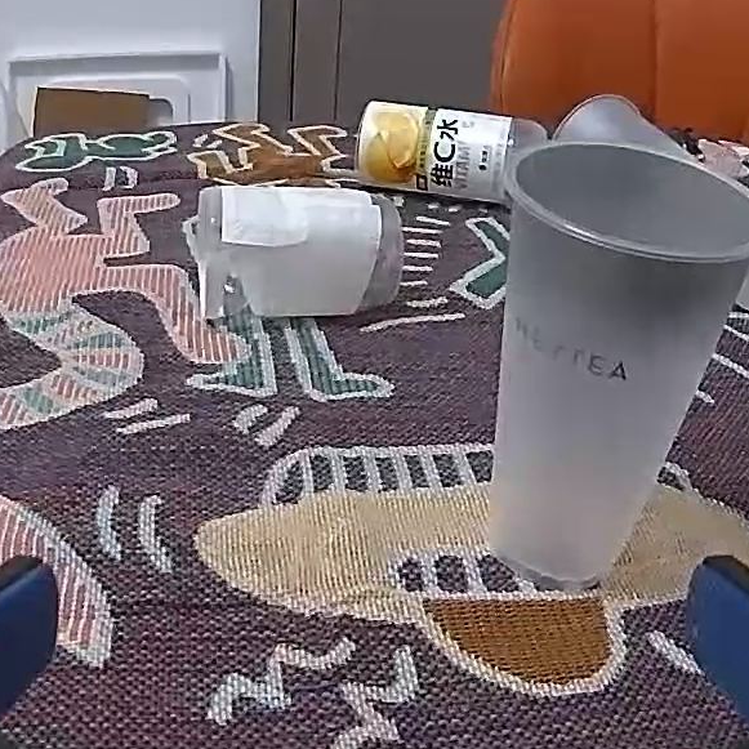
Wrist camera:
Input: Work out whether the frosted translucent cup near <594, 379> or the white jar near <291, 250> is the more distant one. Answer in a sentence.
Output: Seen from the camera, of the frosted translucent cup near <594, 379> and the white jar near <291, 250> the further one is the white jar.
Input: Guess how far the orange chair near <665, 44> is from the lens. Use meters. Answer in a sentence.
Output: From the viewpoint of this photo, the orange chair near <665, 44> is 1.064 meters away.
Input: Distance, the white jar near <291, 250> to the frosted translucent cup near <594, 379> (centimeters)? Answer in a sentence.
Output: The vector from the white jar near <291, 250> to the frosted translucent cup near <594, 379> has a length of 21.6 centimeters.
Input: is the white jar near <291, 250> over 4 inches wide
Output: no
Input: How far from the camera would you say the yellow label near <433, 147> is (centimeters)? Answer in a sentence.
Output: The camera sees the yellow label near <433, 147> at a depth of 61.6 centimeters.
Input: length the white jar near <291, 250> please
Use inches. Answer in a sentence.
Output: The maximum extent of the white jar near <291, 250> is roughly 4.0 inches.
